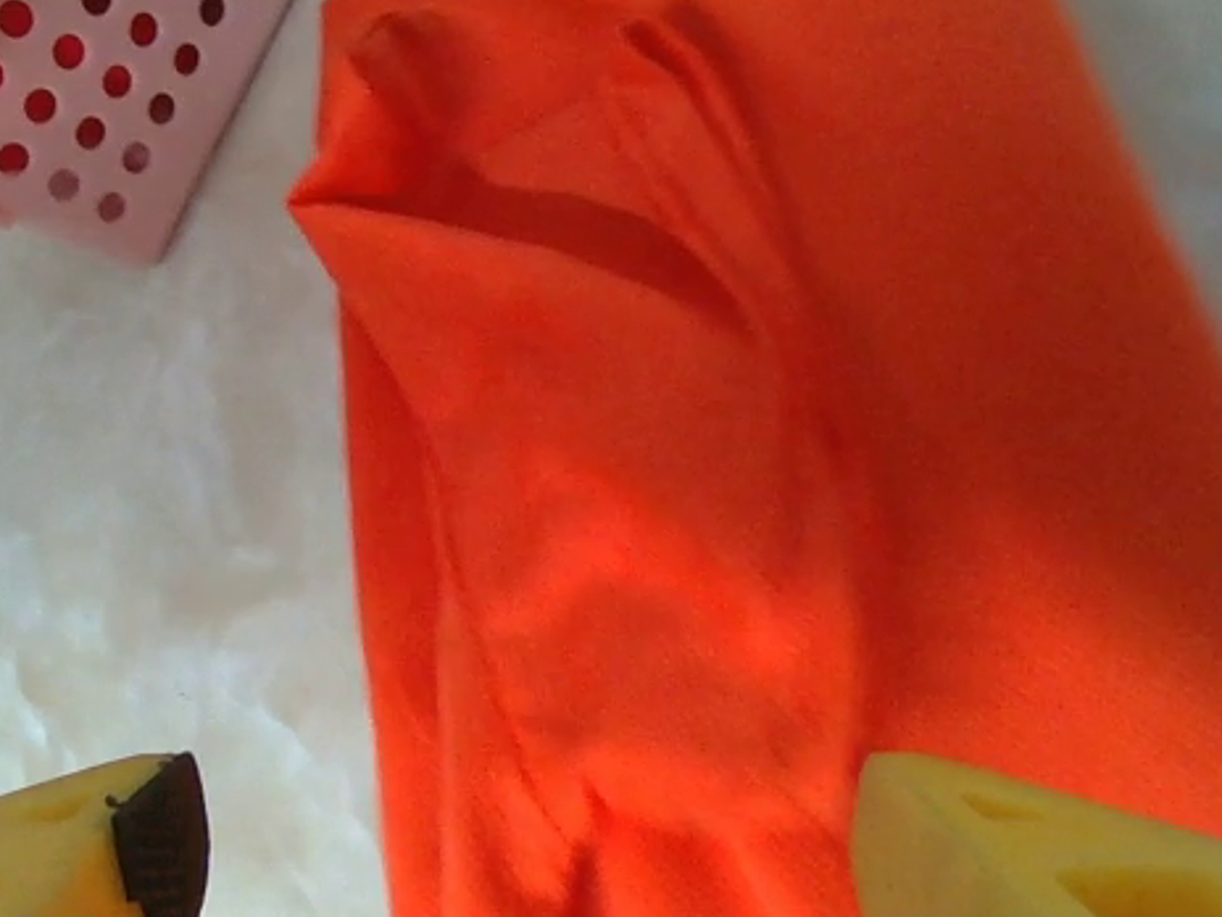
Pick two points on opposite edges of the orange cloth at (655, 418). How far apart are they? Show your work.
Actual size ~ 15.9 cm
Opposite edges: (351, 460), (1212, 342)
Apparent size = sqrt((1212 - 351)**2 + (460 - 342)**2) = 869 px
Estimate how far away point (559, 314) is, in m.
0.192
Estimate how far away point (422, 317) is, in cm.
21.5
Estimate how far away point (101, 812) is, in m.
0.078
